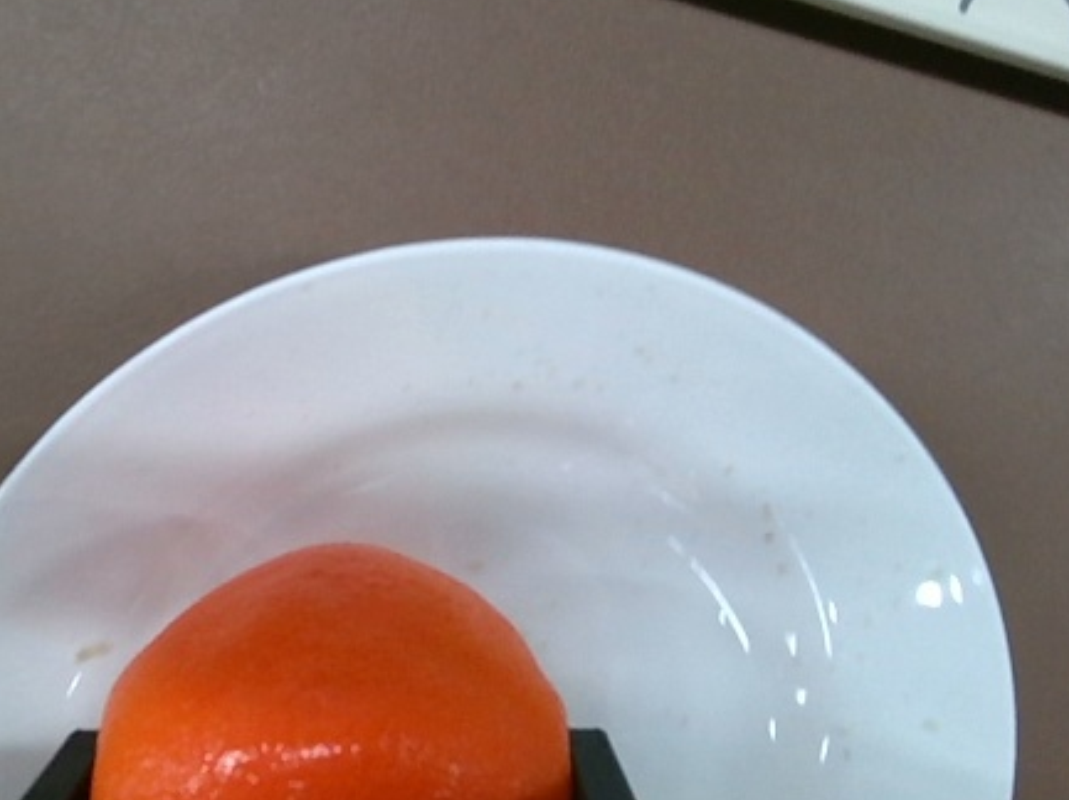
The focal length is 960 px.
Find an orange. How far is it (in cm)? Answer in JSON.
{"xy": [332, 796], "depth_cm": 12.3}
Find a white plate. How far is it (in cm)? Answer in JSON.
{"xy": [722, 541], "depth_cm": 20.0}
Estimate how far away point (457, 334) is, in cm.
17.8
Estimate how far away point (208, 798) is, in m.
0.124
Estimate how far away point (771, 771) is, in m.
0.211
